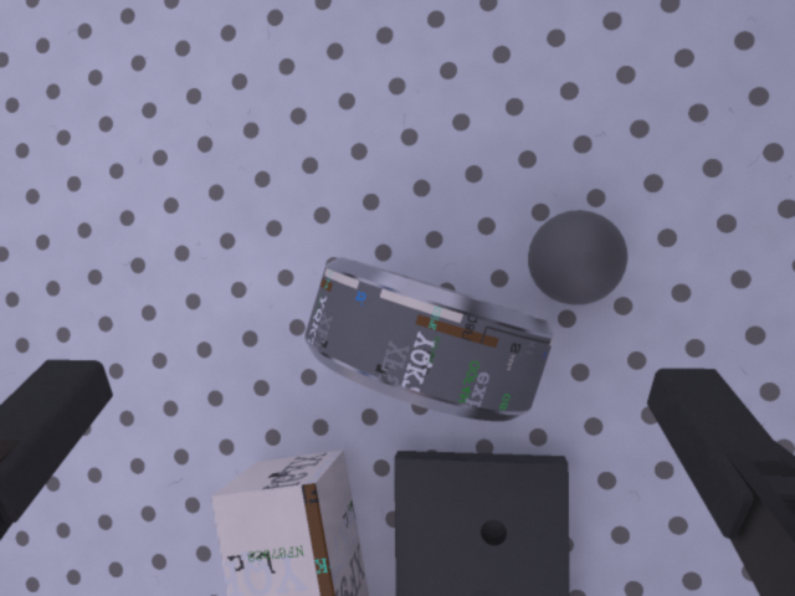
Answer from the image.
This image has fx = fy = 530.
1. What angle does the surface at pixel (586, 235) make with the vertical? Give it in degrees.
67
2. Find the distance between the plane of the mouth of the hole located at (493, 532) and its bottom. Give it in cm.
0.7
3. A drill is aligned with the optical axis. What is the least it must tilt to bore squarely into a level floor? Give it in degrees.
8
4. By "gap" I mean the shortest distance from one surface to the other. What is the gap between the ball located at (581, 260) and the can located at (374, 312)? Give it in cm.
1.1
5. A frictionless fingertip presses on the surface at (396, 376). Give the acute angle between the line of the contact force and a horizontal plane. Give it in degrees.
85
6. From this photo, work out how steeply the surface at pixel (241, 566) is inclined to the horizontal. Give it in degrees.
0
